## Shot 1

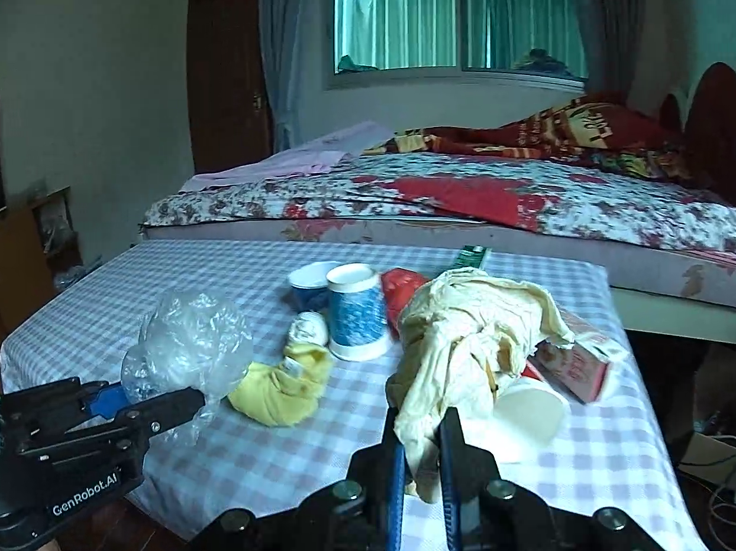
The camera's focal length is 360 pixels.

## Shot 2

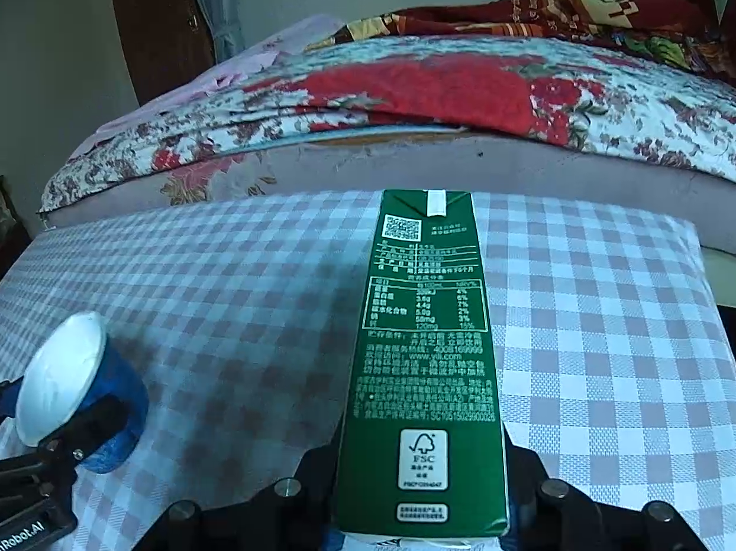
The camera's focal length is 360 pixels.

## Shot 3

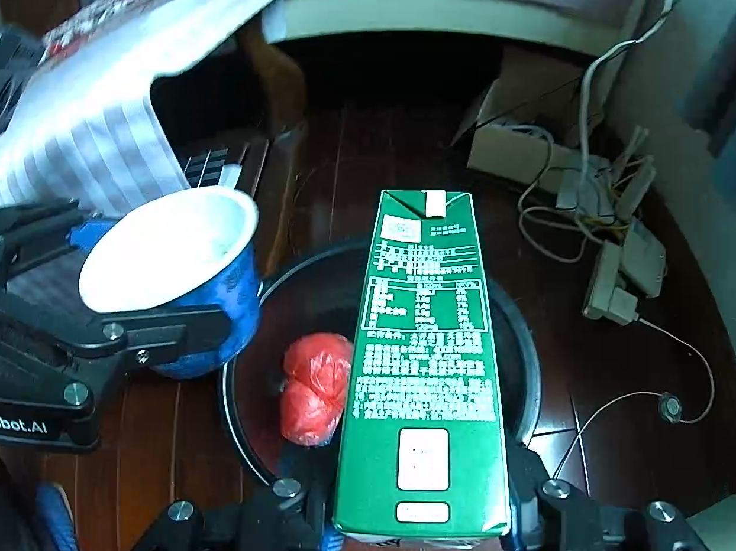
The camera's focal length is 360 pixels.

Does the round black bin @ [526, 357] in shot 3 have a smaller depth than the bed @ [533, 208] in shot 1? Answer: yes
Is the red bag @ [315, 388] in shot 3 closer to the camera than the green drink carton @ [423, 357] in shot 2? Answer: no
